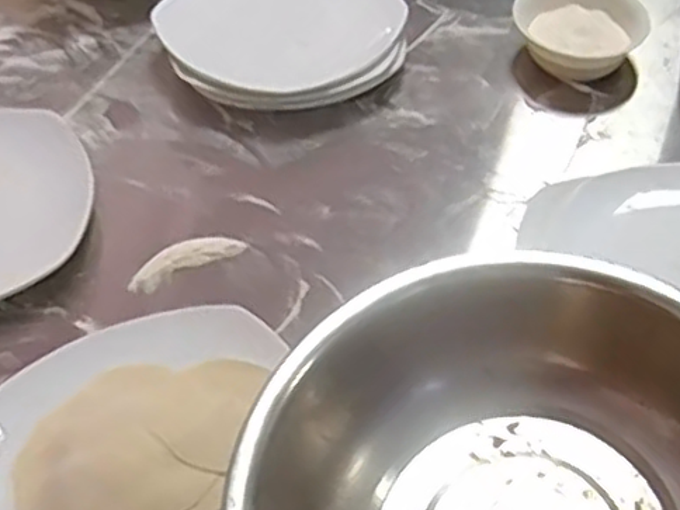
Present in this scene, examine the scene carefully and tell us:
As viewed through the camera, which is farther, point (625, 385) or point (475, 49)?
point (475, 49)

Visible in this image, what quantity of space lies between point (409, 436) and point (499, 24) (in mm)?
410

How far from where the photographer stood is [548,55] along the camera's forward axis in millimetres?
671

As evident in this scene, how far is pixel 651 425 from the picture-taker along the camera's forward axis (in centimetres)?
43.9

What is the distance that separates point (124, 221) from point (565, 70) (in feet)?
1.17

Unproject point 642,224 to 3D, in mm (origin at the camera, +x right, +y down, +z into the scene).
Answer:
(199, -21, 521)

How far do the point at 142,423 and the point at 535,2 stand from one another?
462mm

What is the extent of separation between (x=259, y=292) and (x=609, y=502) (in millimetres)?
261

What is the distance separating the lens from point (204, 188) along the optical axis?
0.62 meters

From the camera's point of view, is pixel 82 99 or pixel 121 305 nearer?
pixel 121 305

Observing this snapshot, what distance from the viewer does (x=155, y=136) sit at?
26.36 inches

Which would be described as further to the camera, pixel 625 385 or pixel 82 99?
pixel 82 99

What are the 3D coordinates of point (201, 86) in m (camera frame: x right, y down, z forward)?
(-0.099, -0.126, 0.659)

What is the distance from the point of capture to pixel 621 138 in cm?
63.3

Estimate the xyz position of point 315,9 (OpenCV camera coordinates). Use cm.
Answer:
(-1.6, -19.7, 68.9)

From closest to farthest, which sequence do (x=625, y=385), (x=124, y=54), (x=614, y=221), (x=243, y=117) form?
(x=625, y=385), (x=614, y=221), (x=243, y=117), (x=124, y=54)

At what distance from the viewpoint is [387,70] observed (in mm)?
668

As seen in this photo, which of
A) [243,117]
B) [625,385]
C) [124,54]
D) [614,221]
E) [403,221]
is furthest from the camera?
[124,54]

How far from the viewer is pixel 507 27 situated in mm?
715

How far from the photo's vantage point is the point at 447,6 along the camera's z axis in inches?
29.40

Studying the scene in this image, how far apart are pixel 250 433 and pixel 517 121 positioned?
0.36 metres

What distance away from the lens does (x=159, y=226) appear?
0.60 metres

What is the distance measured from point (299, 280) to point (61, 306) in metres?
0.15
